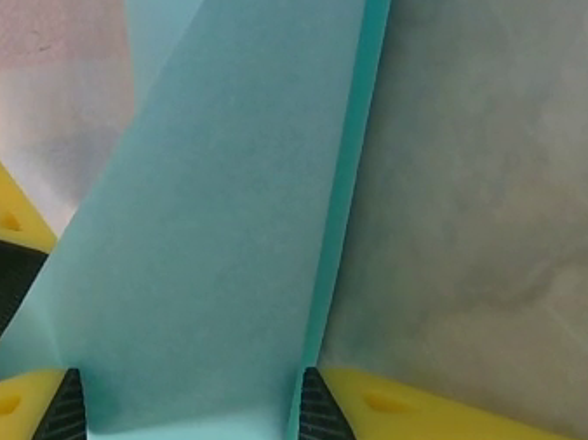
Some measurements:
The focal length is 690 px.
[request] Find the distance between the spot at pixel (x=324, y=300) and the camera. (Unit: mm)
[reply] Roughly 104 millimetres from the viewpoint.
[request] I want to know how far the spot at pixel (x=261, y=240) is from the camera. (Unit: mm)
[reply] Estimated at 93 millimetres.
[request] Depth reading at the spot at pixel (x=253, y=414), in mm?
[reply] Roughly 109 millimetres from the viewpoint.
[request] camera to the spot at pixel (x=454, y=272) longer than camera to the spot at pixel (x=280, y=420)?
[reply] nope
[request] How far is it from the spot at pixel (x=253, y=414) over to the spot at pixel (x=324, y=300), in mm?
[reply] Around 22 millimetres.
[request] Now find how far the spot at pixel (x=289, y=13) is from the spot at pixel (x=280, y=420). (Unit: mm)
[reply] Around 63 millimetres, point to point.
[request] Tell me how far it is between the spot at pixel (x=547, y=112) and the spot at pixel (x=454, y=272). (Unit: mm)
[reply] My estimate is 23 millimetres.
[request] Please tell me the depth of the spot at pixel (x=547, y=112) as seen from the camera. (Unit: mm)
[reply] Approximately 72 millimetres.
